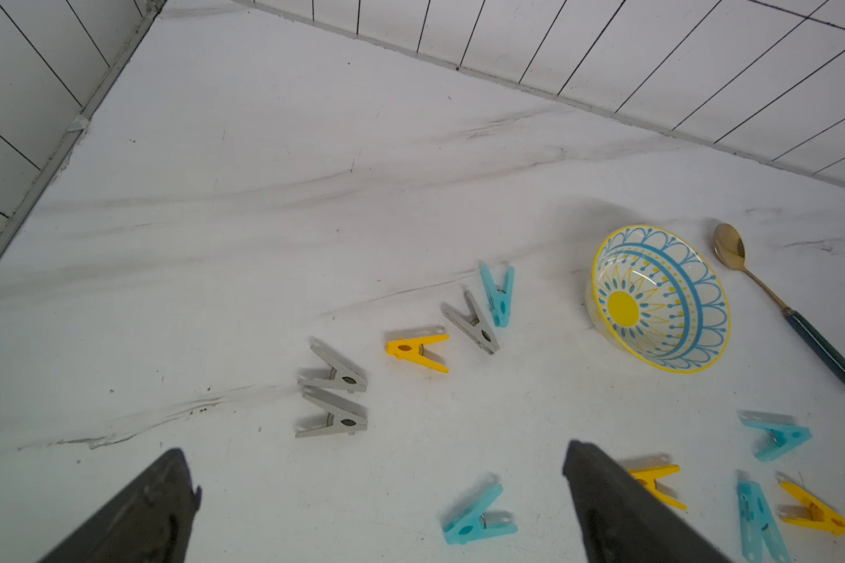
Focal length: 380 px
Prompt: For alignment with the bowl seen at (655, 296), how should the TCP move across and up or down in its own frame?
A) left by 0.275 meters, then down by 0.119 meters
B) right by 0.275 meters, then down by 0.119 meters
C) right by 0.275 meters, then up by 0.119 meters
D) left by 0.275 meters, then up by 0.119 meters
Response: B

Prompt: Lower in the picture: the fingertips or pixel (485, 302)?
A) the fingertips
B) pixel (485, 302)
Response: A

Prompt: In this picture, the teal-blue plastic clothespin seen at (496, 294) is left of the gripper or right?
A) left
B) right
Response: B

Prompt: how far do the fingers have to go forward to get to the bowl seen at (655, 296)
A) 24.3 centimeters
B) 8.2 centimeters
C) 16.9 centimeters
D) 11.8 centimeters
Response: A

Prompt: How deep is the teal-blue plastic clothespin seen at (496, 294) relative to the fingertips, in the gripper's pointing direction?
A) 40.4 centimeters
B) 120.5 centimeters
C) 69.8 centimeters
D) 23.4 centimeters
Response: D

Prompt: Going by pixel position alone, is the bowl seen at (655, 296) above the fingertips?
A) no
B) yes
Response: B

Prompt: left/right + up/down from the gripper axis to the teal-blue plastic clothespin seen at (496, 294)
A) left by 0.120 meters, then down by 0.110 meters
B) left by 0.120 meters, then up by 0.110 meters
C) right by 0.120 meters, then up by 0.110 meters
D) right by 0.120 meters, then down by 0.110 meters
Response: D

